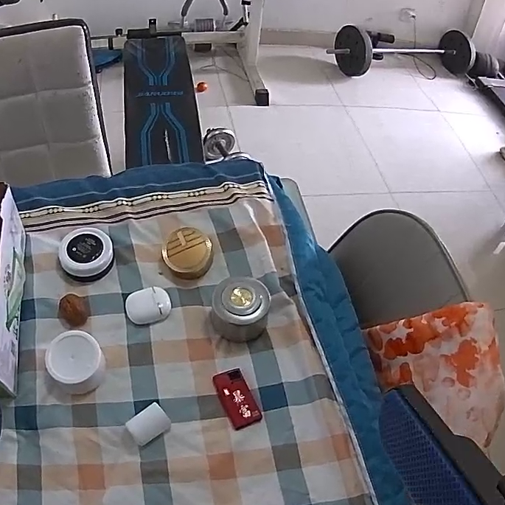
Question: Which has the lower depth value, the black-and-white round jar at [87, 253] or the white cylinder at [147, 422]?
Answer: That would be the white cylinder.

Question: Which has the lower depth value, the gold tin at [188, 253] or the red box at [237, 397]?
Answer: That would be the red box.

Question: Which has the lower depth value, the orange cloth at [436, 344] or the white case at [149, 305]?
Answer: That would be the orange cloth.

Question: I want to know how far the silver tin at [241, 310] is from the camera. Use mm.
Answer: The camera is 521 mm from the silver tin at [241, 310].

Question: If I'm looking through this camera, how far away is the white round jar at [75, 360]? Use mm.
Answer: Around 492 mm.

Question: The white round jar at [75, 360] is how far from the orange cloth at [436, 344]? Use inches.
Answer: I'd say 16.1 in.

